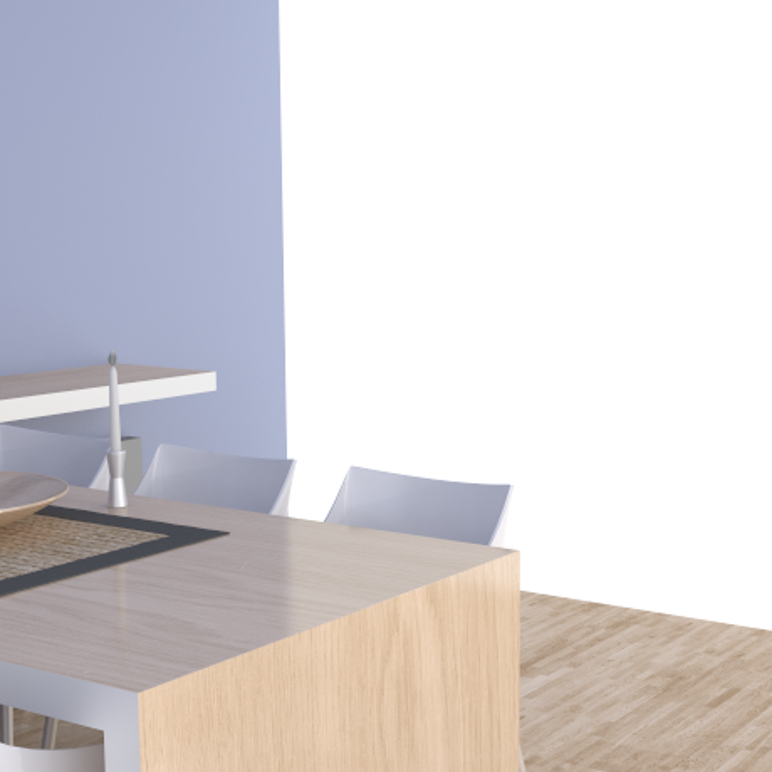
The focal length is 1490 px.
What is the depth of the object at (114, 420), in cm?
326.4
